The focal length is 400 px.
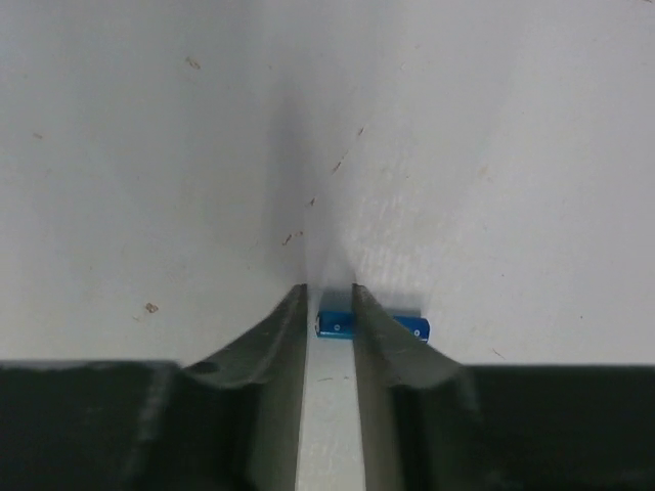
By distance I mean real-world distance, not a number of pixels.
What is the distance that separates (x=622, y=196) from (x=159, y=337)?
0.189 meters

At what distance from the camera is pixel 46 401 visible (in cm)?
3.2

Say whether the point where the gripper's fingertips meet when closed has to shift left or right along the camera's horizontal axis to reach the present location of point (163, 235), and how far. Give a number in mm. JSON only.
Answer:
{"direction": "left", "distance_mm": 58}

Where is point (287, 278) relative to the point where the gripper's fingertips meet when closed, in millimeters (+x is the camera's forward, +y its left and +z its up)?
(1, 16, 5)

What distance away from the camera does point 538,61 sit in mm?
139

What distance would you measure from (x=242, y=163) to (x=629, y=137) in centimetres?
14.5

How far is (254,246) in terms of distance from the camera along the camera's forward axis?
5.73 inches

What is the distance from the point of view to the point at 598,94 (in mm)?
144

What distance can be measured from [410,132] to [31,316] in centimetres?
15.2

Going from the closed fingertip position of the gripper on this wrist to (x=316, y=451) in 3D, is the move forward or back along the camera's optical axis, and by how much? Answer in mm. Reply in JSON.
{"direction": "forward", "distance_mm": 25}

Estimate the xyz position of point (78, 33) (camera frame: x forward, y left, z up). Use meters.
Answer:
(0.121, 0.078, 0.066)

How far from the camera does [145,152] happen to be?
13.2 centimetres

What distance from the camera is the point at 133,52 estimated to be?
124 mm

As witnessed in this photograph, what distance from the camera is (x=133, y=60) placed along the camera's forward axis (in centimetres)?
12.5

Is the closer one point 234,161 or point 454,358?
point 234,161

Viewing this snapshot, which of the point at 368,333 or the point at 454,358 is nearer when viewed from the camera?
the point at 368,333

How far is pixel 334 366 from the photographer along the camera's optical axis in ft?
0.535

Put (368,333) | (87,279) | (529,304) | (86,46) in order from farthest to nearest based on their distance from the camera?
(529,304) → (87,279) → (86,46) → (368,333)

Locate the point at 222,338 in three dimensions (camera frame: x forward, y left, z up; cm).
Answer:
(15.5, 4.2, -3.5)

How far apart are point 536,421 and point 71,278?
15.5 centimetres

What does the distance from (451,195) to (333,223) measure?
1.79 inches

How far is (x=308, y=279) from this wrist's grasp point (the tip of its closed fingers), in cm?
0.9

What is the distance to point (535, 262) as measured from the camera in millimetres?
160

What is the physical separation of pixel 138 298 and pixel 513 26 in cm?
16.3

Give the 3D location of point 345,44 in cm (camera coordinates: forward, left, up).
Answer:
(13.0, -0.4, 6.7)

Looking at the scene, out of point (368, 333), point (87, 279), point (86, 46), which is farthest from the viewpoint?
point (87, 279)
